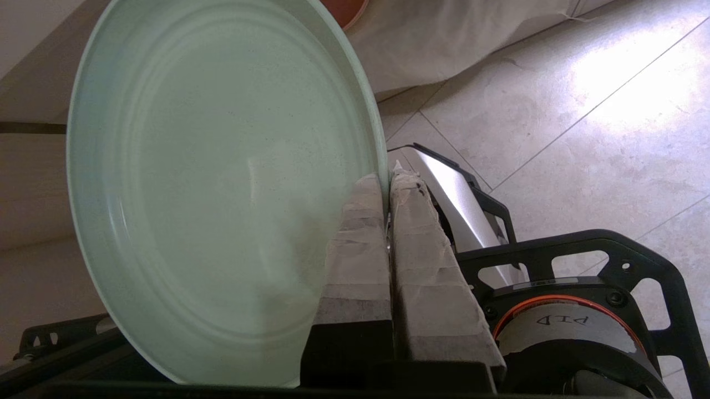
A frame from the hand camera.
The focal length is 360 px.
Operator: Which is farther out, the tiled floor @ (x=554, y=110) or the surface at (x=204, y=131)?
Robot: The tiled floor @ (x=554, y=110)
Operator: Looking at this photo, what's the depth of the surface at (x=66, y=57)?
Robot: 36.1 centimeters
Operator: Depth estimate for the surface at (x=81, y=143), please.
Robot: 20.2 centimeters
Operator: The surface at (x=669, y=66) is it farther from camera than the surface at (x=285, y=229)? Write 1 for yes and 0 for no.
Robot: 1
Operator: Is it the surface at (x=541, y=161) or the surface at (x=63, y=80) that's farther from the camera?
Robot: The surface at (x=541, y=161)
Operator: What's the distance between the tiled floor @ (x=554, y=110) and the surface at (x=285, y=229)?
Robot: 97.8 centimeters
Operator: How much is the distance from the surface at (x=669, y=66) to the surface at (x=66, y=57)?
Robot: 116.6 centimeters
